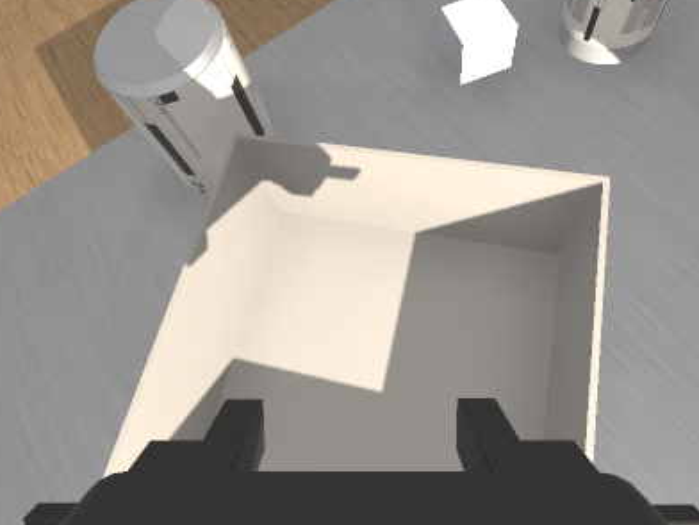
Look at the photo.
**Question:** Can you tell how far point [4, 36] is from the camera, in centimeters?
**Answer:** 183.9 cm

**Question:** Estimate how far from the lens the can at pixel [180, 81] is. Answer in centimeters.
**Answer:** 25.6 cm

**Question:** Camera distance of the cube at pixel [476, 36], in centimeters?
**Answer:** 32.8 cm

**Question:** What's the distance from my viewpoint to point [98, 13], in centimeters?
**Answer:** 181.1 cm

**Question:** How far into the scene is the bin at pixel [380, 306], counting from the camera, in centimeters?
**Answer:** 30.6 cm

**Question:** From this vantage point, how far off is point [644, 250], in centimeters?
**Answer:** 29.8 cm

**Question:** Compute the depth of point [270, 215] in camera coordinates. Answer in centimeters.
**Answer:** 32.4 cm

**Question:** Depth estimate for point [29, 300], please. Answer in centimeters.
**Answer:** 34.6 cm

